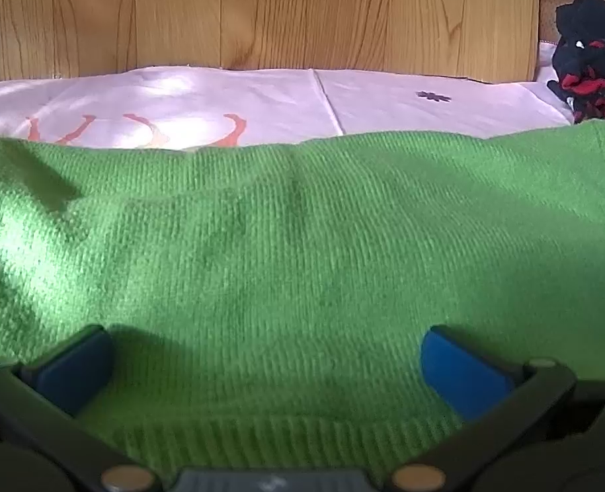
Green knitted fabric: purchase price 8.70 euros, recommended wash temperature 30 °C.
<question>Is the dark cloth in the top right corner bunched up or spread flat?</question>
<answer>Bunched up</answer>
<question>Not the pixel distance, the real one: how far is the green knitted garment seen at (260, 239) from the pink bed sheet seen at (426, 100)?</question>
<answer>310 millimeters.</answer>
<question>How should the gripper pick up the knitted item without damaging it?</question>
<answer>Pinch a fold gently, without snagging</answer>
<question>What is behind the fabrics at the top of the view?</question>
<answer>There is a wooden surface with visible grain behind them.</answer>
<question>I'd like to know which is nearer the camera: the spot at (229, 151) or the pink bed sheet seen at (426, 100).</question>
<answer>The spot at (229, 151).</answer>
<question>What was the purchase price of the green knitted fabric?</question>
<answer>The green knitted fabric cost 8.70 euros.</answer>
